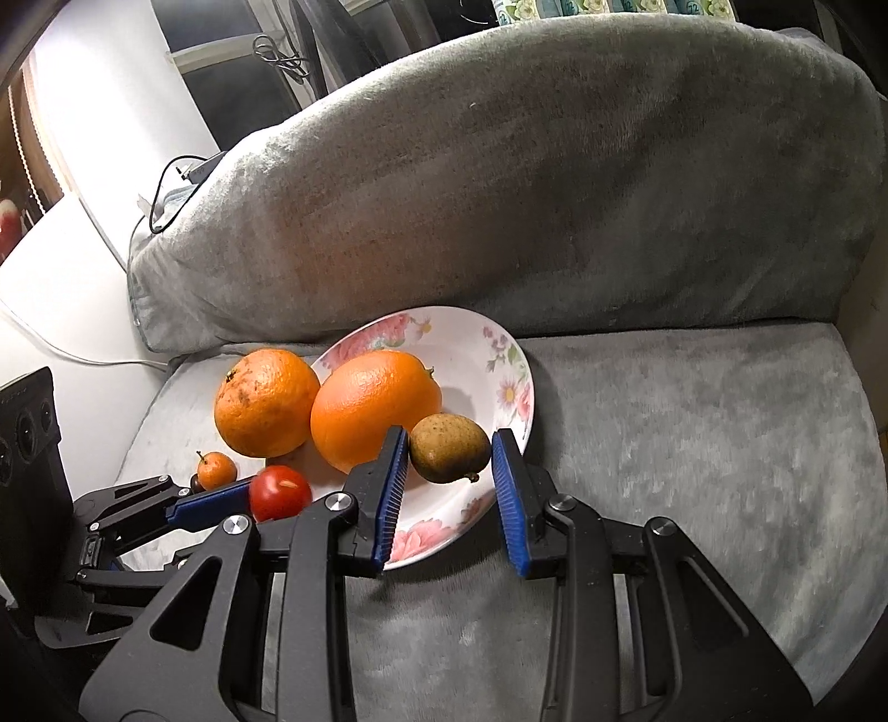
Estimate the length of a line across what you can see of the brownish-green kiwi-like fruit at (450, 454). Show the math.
Physical size ≈ 2.5 cm
Opposite edges: (449, 414), (452, 482)
Apparent size = √((452 - 449)² + (482 - 414)²) = 68 px
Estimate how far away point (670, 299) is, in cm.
17.5
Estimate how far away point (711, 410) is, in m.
0.144
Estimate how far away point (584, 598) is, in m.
0.048
